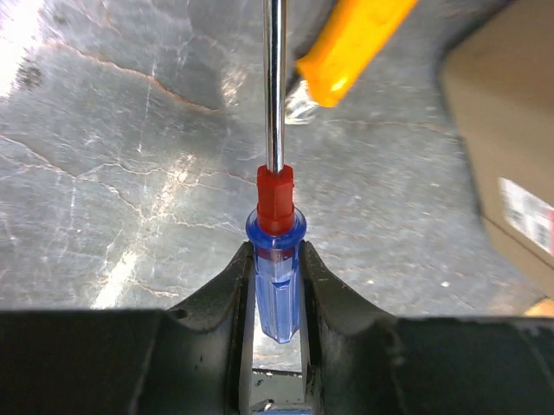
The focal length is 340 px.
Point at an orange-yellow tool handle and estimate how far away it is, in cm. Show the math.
Position in the image: (351, 44)
Opposite edges: (328, 21), (373, 56)
Size in the image = √((373 − 328)² + (56 − 21)²) = 57 px
Actual size ≈ 2.6 cm
Depth = focal length × actual size / size in the image = 340 × 2.6 / 57 = 15.5 cm
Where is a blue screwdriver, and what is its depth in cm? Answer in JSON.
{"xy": [275, 208], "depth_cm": 11.7}
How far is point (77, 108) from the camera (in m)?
0.14
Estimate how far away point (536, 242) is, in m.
0.22
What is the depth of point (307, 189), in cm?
21.0
